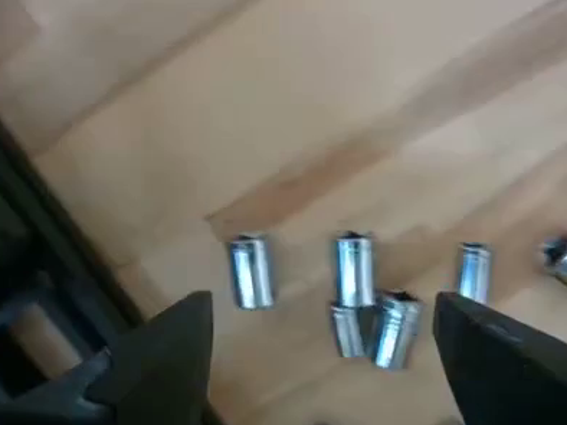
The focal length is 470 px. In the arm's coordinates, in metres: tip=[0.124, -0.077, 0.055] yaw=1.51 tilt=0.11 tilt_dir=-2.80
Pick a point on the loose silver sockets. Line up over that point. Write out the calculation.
Loose silver sockets: at (359, 293)
Spot straight below the gripper: (318, 234)
Gap right in the picture ≈ 0.015 m
Gap up in the picture ≈ -0.021 m
Picture right, in the arm's axes = (cos(yaw), sin(yaw)) = (cos(1.51), sin(1.51)) = (0.061, 0.998)
Picture up, in the arm's axes = (-sin(yaw), cos(yaw)) = (-0.998, 0.061)
Move = gap right × picture right + gap up × picture up = 0.015 × (0.061, 0.998) + (-0.021) × (-0.998, 0.061) = (0.022, 0.014) m
Target = tip + move = (0.124, -0.077) + (0.022, 0.014) = (0.146, -0.063) m
Length of the move = √(0.022² + 0.014²) = 0.026 m
Already lined up (within 0.02 m)? 0.026 ≥ 0.02, so no
